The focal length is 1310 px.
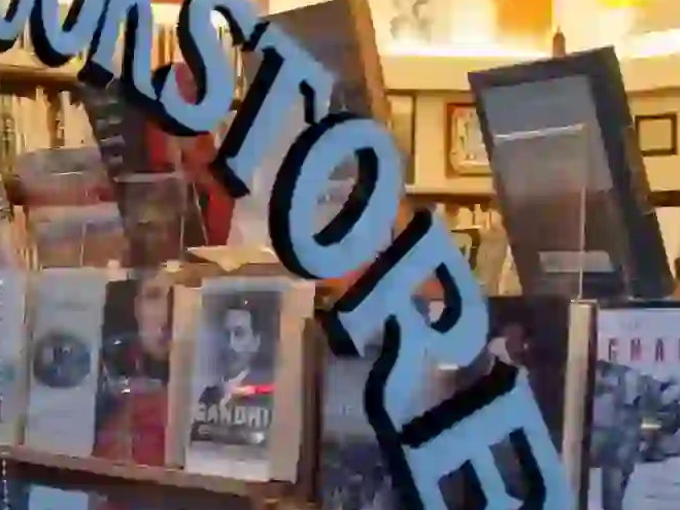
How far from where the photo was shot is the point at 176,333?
5.56ft

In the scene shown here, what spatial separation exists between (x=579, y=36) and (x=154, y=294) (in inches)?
27.9

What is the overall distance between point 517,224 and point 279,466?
1.32ft

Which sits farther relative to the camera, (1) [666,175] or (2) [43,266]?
(2) [43,266]

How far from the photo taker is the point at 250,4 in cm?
151

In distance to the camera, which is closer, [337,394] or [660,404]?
[660,404]

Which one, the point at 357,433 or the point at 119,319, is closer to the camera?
the point at 357,433

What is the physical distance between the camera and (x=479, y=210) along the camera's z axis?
147cm

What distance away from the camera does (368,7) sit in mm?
1559

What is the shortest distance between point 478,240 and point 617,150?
0.17 meters

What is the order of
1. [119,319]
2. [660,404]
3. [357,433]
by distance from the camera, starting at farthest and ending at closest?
[119,319] > [357,433] > [660,404]

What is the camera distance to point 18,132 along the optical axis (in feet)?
6.65

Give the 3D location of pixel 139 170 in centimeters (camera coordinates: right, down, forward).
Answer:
(-27, -11, 177)

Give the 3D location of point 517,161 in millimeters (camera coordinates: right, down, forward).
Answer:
(191, -101, 1434)

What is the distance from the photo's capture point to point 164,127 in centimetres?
164

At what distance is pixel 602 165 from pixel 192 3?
0.49 meters

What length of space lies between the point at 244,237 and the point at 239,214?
29mm

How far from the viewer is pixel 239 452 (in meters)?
1.60

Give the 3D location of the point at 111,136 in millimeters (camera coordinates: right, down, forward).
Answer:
(-311, -162, 1778)

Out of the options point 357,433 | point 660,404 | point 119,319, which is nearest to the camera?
point 660,404

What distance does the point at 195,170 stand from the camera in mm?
1642

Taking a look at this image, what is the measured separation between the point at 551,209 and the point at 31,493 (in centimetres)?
87

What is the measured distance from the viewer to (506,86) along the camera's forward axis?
1.44 m
